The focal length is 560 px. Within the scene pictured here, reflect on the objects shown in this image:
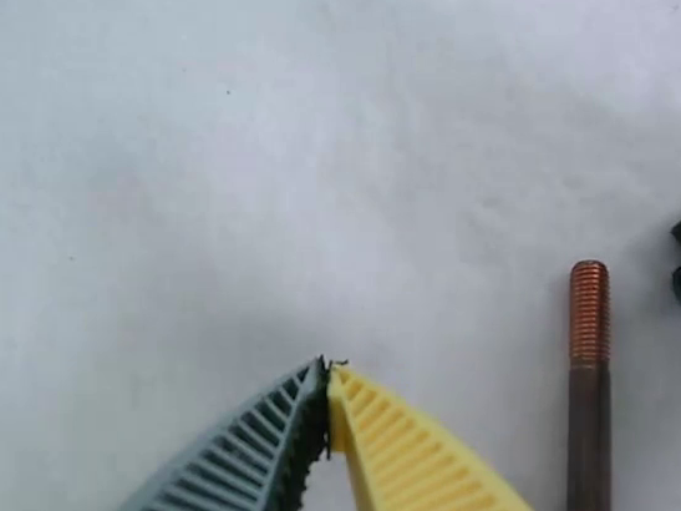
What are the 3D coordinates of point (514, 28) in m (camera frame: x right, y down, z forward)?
(0.063, -0.082, 0.206)

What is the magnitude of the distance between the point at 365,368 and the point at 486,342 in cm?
3.8

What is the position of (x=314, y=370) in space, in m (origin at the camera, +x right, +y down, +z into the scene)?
(-0.006, 0.026, 0.126)

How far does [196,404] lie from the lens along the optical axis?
183 mm

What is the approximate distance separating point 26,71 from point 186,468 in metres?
0.230

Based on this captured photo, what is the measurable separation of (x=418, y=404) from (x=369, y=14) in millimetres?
151

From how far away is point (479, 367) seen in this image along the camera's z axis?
6.61 inches

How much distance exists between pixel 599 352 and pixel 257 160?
0.134 metres

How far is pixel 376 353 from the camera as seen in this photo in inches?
6.93

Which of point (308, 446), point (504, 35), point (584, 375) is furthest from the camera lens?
point (504, 35)

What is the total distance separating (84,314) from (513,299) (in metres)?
0.149

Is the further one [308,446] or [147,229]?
[147,229]

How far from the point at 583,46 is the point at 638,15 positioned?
2.2 cm

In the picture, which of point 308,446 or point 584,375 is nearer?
point 308,446

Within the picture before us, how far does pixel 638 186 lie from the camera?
177 mm

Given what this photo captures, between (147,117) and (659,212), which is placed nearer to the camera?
(659,212)

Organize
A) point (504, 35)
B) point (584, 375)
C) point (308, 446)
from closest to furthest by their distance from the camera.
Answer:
point (308, 446), point (584, 375), point (504, 35)

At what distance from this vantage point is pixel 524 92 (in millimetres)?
196

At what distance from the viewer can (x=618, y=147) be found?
183 mm

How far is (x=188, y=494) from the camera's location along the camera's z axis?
0.290 ft

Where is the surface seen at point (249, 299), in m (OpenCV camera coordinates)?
(-0.031, 0.015, 0.192)

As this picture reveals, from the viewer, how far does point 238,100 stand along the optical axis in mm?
224

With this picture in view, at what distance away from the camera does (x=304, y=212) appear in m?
0.200
